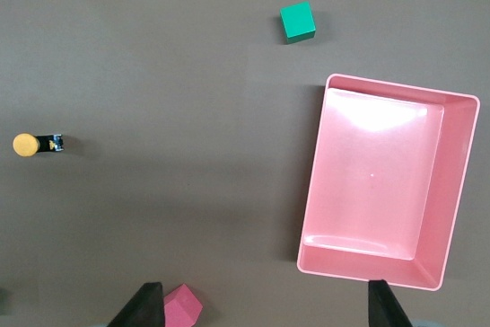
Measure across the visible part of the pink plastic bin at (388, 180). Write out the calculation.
Real size ≈ 25.2 cm
Edge pixels: (312, 171), (460, 196)
Apparent size = √((460 - 312)² + (196 - 171)²) = 150 px
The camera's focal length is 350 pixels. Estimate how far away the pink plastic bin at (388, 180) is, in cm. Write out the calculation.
Distance = focal length · real size / apparent size = 350 · 25.2 / 150 = 58.8 cm
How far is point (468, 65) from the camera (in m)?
0.617
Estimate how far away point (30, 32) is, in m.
0.612
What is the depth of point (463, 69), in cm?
61.8
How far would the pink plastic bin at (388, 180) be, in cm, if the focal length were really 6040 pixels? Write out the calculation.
Distance = focal length · real size / apparent size = 6040 · 25.2 / 150 = 1014.7 cm
